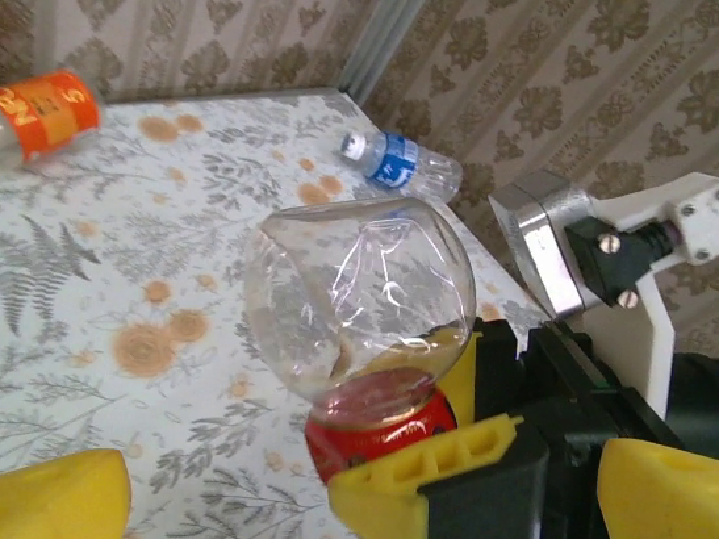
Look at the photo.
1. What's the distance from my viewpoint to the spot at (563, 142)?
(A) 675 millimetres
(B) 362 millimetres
(A) 675 millimetres
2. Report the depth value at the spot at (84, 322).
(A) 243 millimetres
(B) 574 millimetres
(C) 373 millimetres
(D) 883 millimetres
(C) 373 millimetres
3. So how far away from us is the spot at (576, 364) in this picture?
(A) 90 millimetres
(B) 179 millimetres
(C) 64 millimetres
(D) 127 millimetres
(B) 179 millimetres
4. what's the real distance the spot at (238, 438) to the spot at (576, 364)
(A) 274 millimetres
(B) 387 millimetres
(A) 274 millimetres
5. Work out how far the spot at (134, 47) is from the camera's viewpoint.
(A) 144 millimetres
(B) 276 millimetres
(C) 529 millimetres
(C) 529 millimetres
